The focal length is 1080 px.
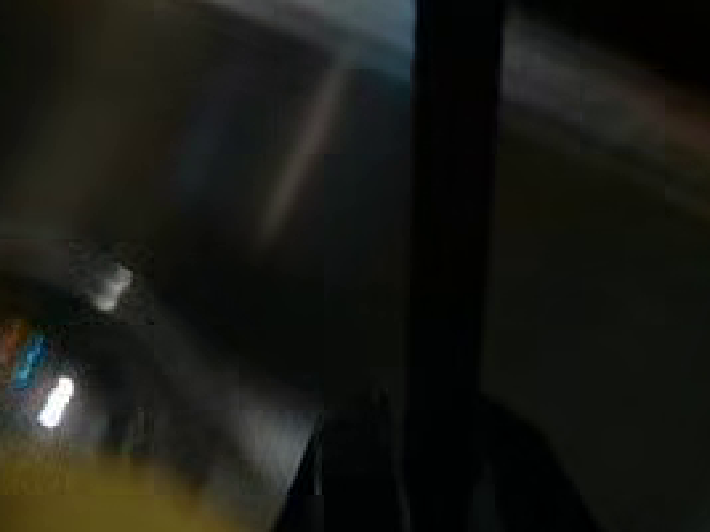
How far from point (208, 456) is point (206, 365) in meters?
0.038

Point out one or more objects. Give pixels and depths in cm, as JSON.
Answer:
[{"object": "thin dark rod", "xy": [456, 123], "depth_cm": 8.2}]

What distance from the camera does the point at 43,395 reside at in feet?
1.356

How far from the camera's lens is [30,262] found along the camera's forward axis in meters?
0.439

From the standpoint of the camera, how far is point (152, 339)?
0.445 metres

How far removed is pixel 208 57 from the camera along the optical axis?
38.8cm

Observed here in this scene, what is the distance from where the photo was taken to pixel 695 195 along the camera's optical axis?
360 mm

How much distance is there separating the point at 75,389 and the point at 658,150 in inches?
9.29

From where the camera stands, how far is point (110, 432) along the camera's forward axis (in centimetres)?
41.3

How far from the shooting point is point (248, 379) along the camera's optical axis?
1.449 ft

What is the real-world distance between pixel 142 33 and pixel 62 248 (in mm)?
99

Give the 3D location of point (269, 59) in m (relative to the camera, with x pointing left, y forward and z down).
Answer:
(0.031, 0.381, -0.073)

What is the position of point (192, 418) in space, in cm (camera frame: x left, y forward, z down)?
(6.7, 43.6, 6.2)

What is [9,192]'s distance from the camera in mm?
428

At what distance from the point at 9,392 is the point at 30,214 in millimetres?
73
